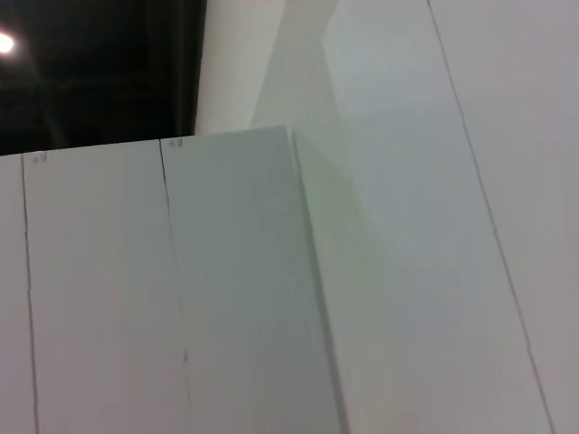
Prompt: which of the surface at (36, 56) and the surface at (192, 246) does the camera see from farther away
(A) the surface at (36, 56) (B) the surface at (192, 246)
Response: A

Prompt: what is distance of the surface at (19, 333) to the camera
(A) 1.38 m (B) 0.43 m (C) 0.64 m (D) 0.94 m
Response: A

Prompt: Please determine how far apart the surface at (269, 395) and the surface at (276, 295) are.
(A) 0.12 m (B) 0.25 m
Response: B

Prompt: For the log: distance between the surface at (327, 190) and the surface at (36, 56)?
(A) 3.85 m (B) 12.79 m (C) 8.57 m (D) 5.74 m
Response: A

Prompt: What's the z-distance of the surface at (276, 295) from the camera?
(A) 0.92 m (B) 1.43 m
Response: B

